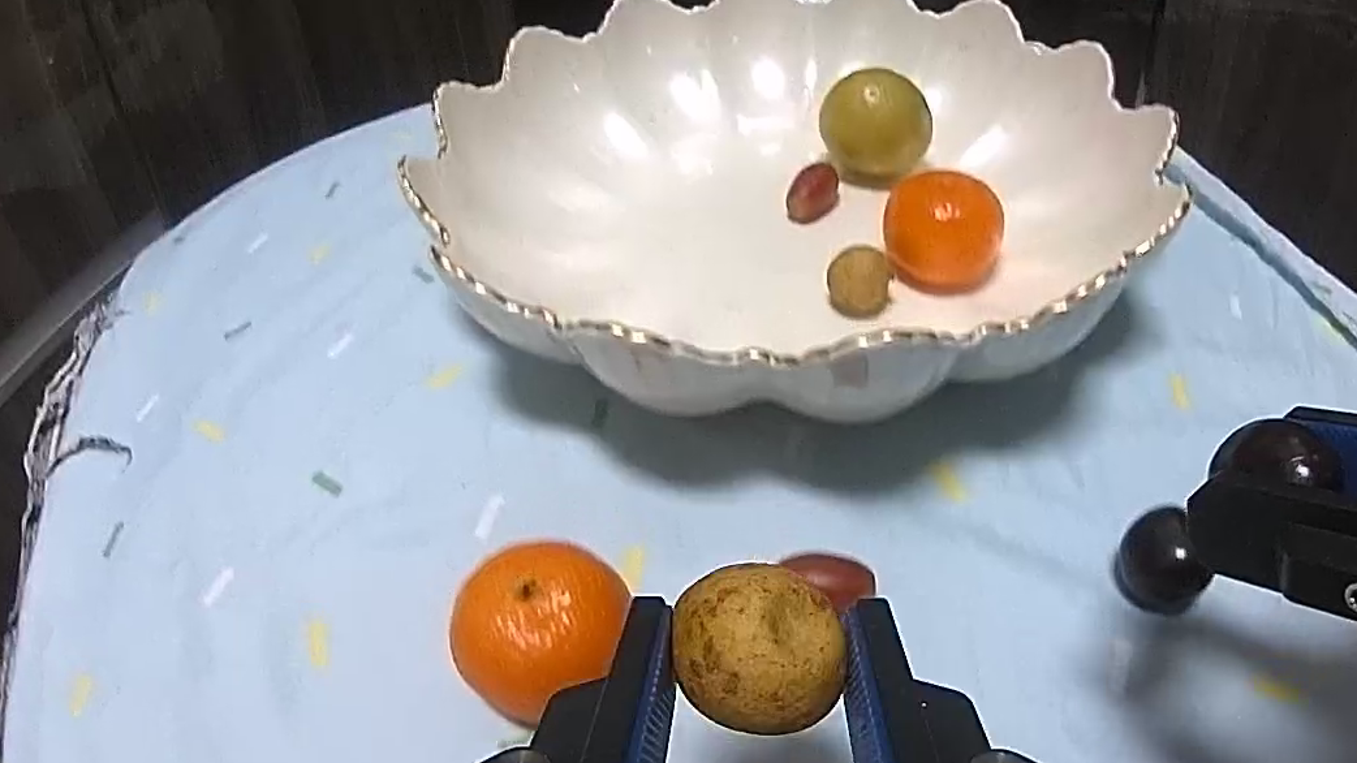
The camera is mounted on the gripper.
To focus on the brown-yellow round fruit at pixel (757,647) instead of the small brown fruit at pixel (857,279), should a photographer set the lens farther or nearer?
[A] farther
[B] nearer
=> [B] nearer
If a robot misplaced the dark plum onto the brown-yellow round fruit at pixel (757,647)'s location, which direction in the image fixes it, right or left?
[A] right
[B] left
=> [A] right
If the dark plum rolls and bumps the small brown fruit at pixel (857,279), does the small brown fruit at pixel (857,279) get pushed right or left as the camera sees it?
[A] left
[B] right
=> [A] left
